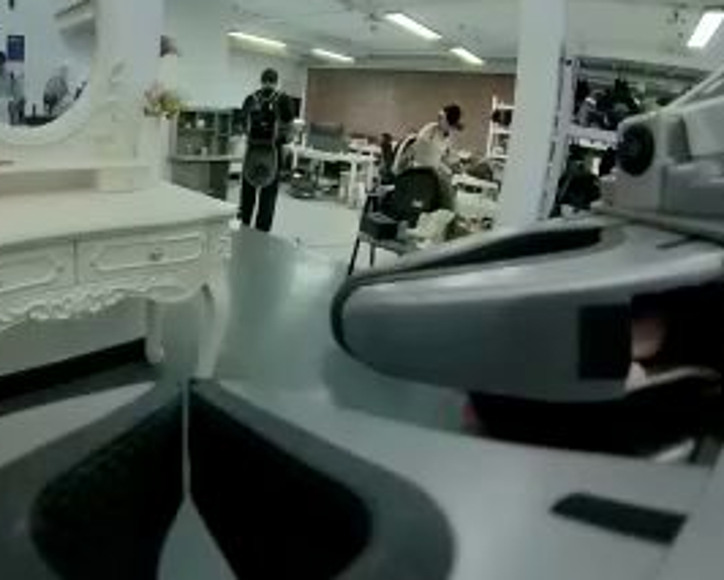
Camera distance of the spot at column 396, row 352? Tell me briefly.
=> From the lens, the spot at column 396, row 352 is about 9.8 cm away.
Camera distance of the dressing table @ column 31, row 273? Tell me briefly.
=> From the lens, the dressing table @ column 31, row 273 is about 68.1 cm away.
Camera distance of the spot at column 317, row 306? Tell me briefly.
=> From the lens, the spot at column 317, row 306 is about 263.6 cm away.
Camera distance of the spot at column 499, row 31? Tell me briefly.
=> From the lens, the spot at column 499, row 31 is about 522.7 cm away.
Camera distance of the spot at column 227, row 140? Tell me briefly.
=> From the lens, the spot at column 227, row 140 is about 453.6 cm away.
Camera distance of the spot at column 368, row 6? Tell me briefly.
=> From the lens, the spot at column 368, row 6 is about 458.3 cm away.
